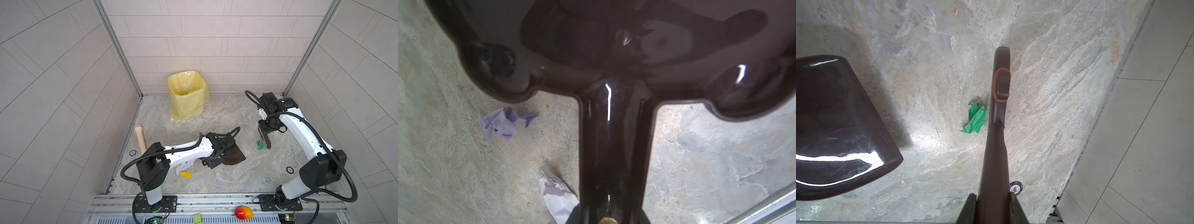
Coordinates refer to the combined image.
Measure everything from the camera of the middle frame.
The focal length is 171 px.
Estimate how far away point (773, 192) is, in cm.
15.2
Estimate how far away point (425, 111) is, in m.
0.20
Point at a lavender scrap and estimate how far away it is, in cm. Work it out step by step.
Location: (503, 122)
Opposite edges: (503, 107), (514, 135)
Span in pixels = √((514 - 503)² + (135 - 107)²) = 30 px
Actual span ≈ 2.5 cm
Depth = focal length × actual span / span in pixels = 171 × 2.5 / 30 = 14.2 cm
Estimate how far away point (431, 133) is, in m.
0.21
